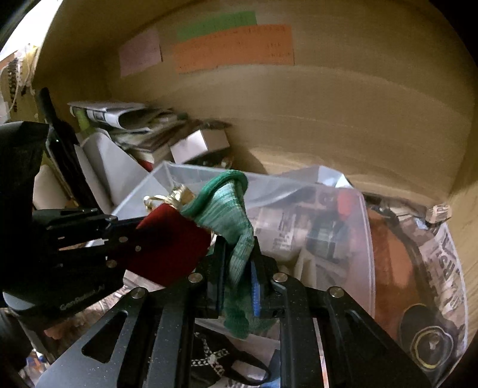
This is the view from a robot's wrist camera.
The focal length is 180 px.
How long is the white box?
[A] 0.095 m
[B] 0.206 m
[A] 0.095 m
Please give distance of the red cloth at (171, 241) from the white box at (203, 142).
[A] 0.103 m
[B] 0.163 m
[B] 0.163 m
I need to know which of the white box and the red cloth at (171, 241) is farther from the camera.
[A] the red cloth
[B] the white box
[B] the white box
